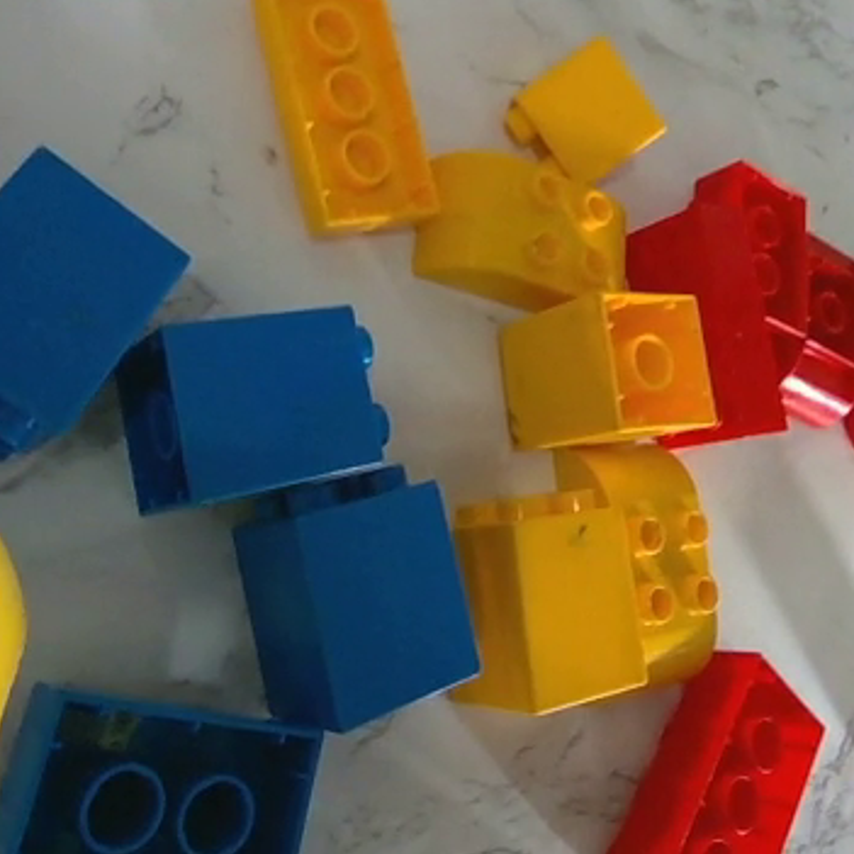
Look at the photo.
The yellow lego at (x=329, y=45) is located 16.4 centimeters from the end effector's fingertips.
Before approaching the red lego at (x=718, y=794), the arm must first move 5.3 centimeters right and 14.2 centimeters down.
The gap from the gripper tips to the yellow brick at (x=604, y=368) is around 11.6 centimeters.
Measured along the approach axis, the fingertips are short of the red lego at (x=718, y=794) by 6.9 centimeters.
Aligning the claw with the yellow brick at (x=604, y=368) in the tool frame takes 2.3 centimeters right and 4.5 centimeters down.
